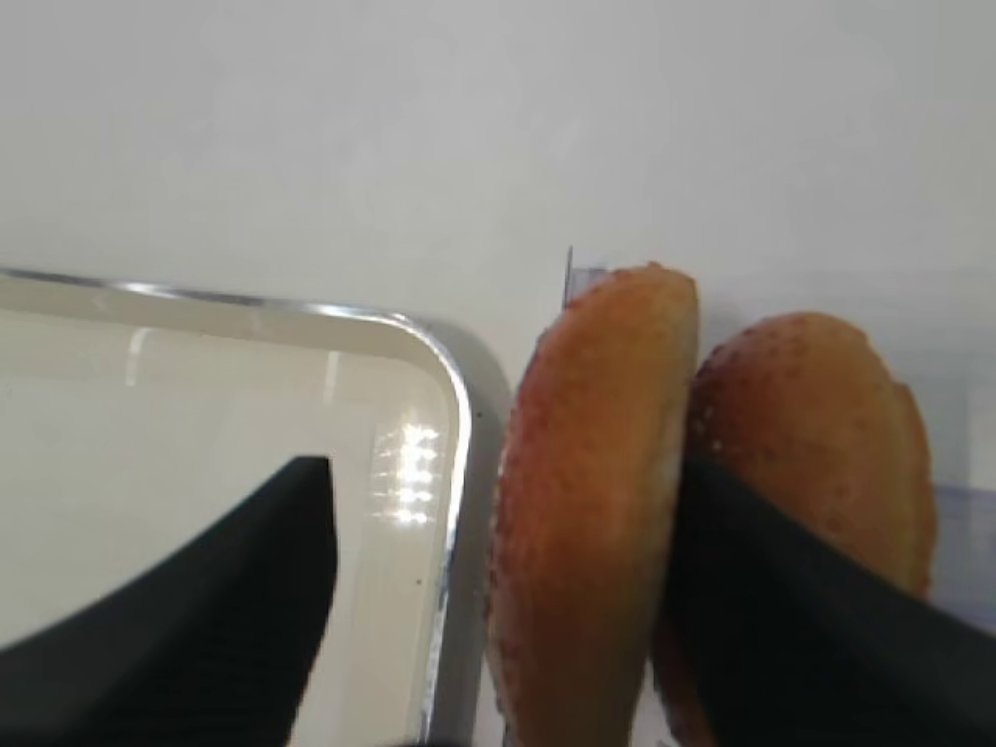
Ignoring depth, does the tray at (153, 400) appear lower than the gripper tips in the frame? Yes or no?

No.

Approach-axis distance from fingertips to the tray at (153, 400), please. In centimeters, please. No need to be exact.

Moving straight along its axis, the tool tip reaches the level of the tray at (153, 400) after 11cm.

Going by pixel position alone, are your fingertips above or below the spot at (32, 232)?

In the 2D image, the fingertips are below the spot at (32, 232).

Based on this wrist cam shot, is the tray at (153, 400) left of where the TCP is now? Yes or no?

Yes.

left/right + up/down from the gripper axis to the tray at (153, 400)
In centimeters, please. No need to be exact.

Aligning the claw with the tray at (153, 400) in the gripper frame takes 11cm to the left and 3cm down.

